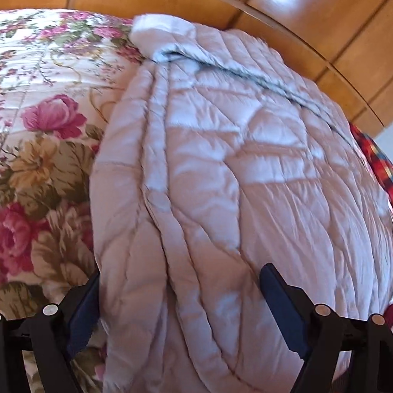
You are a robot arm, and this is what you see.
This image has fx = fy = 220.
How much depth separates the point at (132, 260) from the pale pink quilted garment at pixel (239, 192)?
Approximately 2.0 inches.
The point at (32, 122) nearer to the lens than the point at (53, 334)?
No.
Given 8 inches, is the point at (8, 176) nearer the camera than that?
Yes.
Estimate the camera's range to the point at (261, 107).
Approximately 9.8 inches.
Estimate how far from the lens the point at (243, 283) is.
Approximately 4.3 inches.
